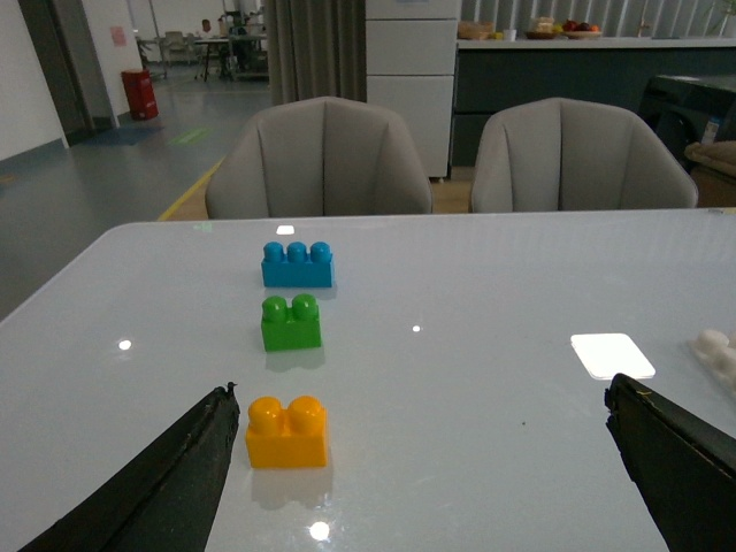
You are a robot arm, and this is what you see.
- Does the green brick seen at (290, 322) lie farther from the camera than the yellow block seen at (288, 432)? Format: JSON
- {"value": true}
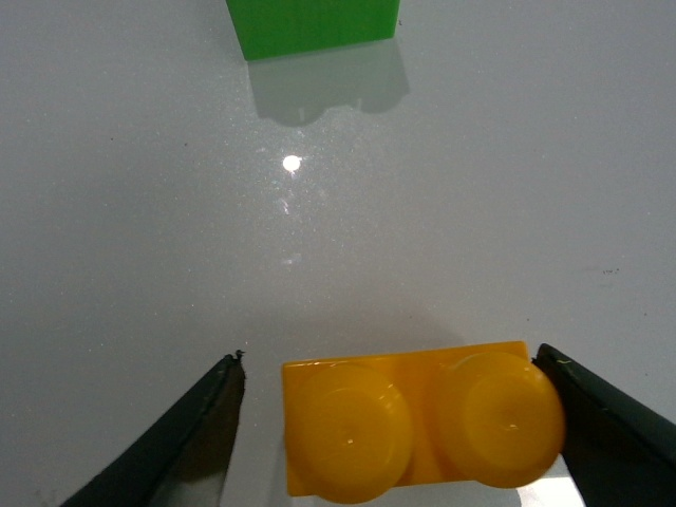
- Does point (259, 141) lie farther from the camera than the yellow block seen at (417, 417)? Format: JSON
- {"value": true}
